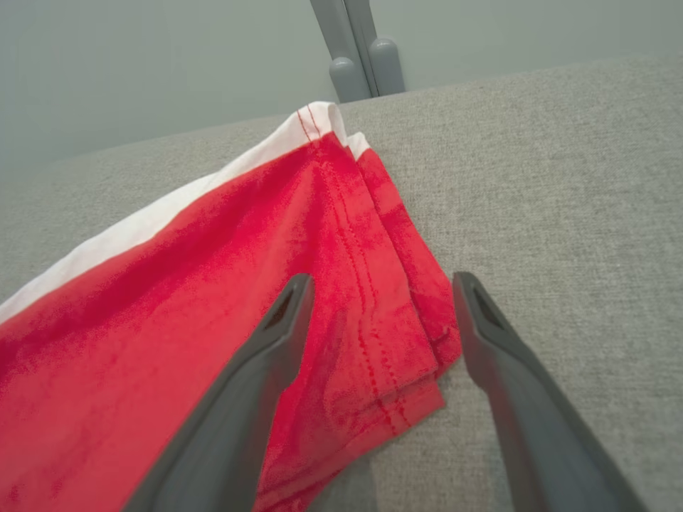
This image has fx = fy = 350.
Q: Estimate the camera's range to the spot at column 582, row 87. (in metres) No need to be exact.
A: Somewhere near 0.16 metres.
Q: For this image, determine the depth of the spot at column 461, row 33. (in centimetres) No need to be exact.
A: Maybe 44 centimetres.
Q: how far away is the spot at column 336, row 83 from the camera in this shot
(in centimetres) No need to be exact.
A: Roughly 50 centimetres.
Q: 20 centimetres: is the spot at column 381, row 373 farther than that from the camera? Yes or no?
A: no
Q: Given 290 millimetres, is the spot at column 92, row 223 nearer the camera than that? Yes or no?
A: yes
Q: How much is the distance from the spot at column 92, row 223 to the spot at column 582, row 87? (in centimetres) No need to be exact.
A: Roughly 27 centimetres.
